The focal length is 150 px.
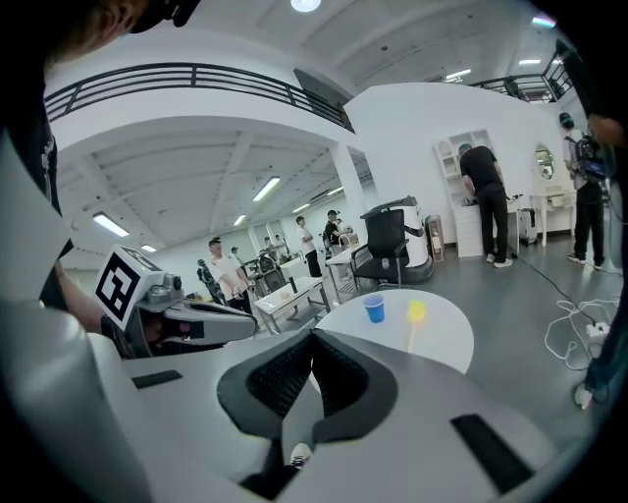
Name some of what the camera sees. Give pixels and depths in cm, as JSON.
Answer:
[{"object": "cup", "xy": [374, 309], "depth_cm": 43.5}]

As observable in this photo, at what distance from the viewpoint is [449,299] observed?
1179 mm

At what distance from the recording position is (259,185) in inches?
130.84

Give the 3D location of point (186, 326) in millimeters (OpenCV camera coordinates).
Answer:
(-124, 68, 110)

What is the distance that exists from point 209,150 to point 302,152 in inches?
67.34

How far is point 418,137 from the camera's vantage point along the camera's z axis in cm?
185.2

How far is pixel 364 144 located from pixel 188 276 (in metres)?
6.455

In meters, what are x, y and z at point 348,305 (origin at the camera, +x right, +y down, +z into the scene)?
(0.150, 0.207, 0.614)

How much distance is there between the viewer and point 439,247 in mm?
1875

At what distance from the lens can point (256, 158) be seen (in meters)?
2.261

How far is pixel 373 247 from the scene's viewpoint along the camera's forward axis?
173.6 cm

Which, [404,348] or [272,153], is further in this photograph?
[272,153]

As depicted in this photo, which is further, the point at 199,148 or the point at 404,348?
the point at 199,148

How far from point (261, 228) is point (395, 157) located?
4.410 m

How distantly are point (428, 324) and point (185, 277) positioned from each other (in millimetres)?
6182

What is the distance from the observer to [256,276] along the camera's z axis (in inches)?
129.95

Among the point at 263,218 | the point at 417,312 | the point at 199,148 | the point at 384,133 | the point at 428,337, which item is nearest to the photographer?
the point at 428,337

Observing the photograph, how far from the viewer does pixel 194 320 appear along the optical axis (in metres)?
0.114
